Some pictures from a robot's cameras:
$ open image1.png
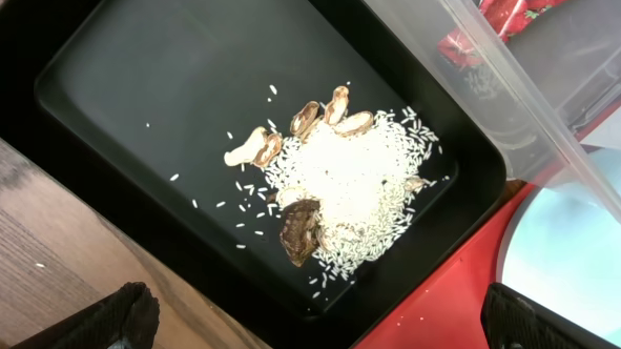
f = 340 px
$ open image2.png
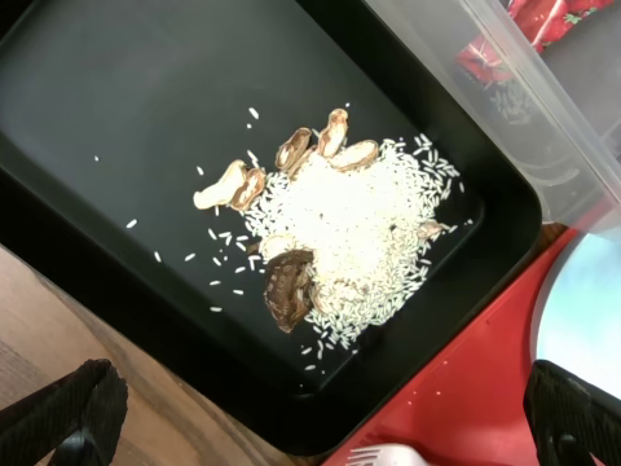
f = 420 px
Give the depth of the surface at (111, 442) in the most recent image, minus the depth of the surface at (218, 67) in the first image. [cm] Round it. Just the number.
-13
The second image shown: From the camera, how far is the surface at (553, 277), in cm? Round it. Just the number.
25
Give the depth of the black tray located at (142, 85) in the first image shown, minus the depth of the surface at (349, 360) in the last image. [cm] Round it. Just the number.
-3
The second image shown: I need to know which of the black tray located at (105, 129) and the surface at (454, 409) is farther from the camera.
surface at (454, 409)
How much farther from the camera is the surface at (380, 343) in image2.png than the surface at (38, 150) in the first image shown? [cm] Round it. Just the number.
5
